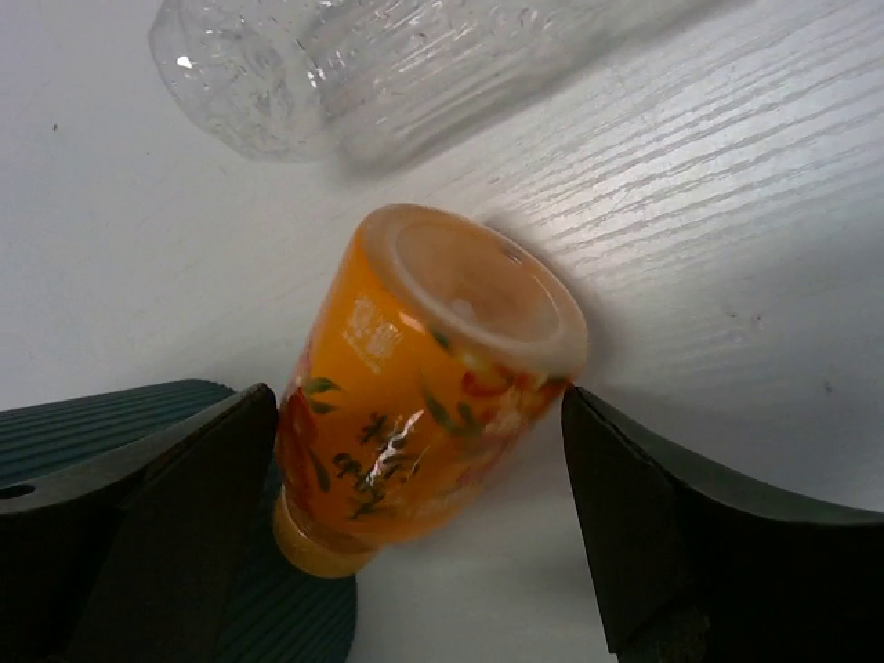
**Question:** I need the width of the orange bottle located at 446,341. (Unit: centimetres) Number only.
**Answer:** 5

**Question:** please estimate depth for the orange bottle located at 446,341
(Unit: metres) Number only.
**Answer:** 0.11

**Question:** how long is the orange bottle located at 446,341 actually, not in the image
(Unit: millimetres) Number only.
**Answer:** 109

